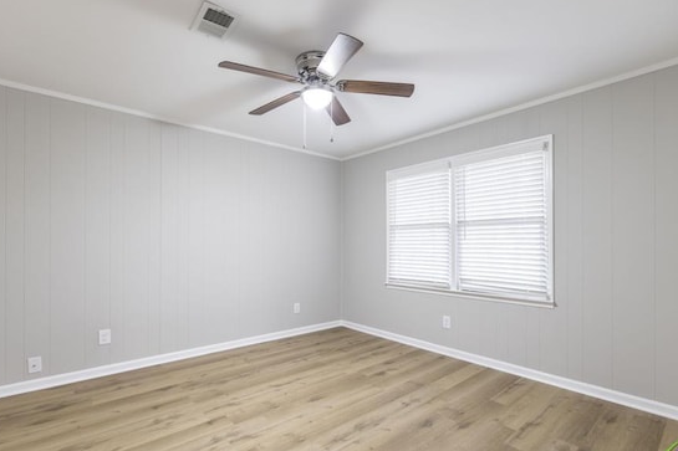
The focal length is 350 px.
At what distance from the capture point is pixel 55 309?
2963 mm

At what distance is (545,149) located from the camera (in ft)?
10.2

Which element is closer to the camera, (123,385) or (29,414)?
(29,414)

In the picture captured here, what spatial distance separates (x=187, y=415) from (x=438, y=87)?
3140 mm

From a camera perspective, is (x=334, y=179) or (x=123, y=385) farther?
(x=334, y=179)

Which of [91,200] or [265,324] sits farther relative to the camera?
[265,324]

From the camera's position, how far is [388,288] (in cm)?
448

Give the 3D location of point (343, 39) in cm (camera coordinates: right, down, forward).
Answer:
(2, -93, 182)

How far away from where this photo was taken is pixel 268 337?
4296 mm

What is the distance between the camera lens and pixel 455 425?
229 centimetres

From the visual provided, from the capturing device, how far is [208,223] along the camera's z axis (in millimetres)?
3915

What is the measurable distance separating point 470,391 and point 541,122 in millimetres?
2398

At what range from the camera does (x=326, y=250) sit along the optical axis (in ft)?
16.4

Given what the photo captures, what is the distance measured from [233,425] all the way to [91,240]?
2130 mm

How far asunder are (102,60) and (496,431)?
3643 millimetres

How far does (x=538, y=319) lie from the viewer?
3088 mm

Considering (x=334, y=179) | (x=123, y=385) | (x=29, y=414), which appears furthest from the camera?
(x=334, y=179)

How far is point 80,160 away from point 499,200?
3.86m

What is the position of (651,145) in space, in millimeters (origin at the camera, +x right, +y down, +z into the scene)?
(2242, -567, 2557)

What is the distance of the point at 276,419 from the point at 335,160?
3622 millimetres

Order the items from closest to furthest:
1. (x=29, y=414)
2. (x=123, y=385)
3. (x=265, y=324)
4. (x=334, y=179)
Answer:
(x=29, y=414) < (x=123, y=385) < (x=265, y=324) < (x=334, y=179)

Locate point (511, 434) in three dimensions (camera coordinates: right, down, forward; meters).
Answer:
(1.10, 1.33, 2.18)

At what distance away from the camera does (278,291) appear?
14.6ft
